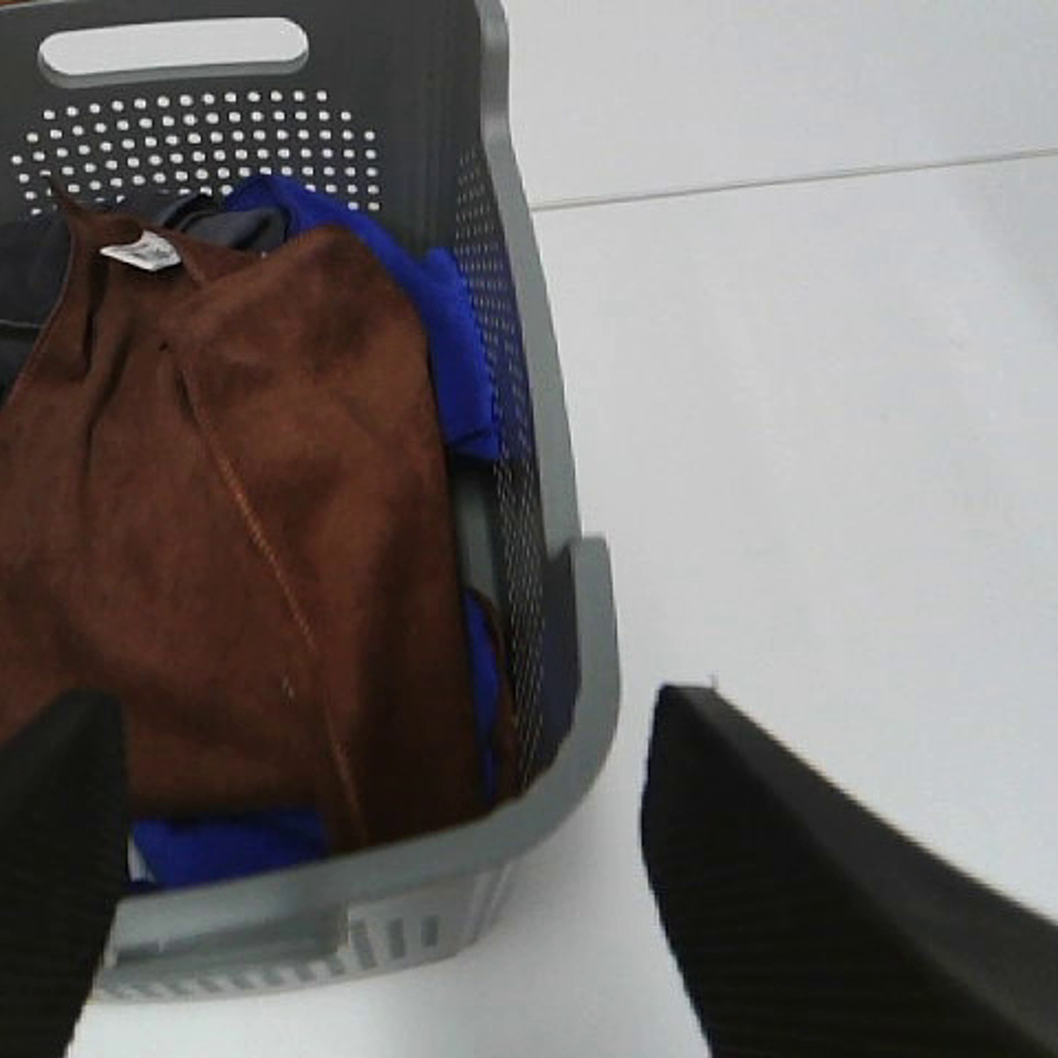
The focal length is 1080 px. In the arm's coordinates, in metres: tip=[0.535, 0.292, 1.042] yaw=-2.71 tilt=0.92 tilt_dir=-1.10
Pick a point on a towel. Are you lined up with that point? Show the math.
Towel: at (210, 505)
Where the gripper would land if it went straight down: (404, 1039)
Offset right in the picture ≈ -0.065 m
Offset up in the picture ≈ 0.153 m
Picture right, in the arm's axes = (cos(yaw), sin(yaw)) = (cos(-2.71), sin(-2.71)) = (-0.908, -0.418)
Picture up, in the arm's axes = (-sin(yaw), cos(yaw)) = (0.418, -0.908)
Move = offset right × picture right + offset up × picture up = -0.065 × (-0.908, -0.418) + 0.153 × (0.418, -0.908) = (0.123, -0.112) m
Target = tip + move = (0.535, 0.292) + (0.123, -0.112) = (0.658, 0.180) m
Length of the move = √(0.123² + (-0.112)²) = 0.166 m
Lined up (within 0.02 m)? 0.166 ≥ 0.02, so no
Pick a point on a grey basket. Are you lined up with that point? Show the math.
Grey basket: at (552, 441)
Where the gripper would land if it went straight down: (404, 1039)
Offset right in the picture ≈ 0.046 m
Offset up in the picture ≈ 0.141 m
Picture right, in the arm's axes = (cos(yaw), sin(yaw)) = (cos(-2.71), sin(-2.71)) = (-0.908, -0.418)
Picture up, in the arm's axes = (-sin(yaw), cos(yaw)) = (0.418, -0.908)
Move = offset right × picture right + offset up × picture up = 0.046 × (-0.908, -0.418) + 0.141 × (0.418, -0.908) = (0.017, -0.147) m
Target = tip + move = (0.535, 0.292) + (0.017, -0.147) = (0.552, 0.145) m
Length of the move = √(0.017² + (-0.147)²) = 0.148 m
Lined up (within 0.02 m)? 0.148 ≥ 0.02, so no
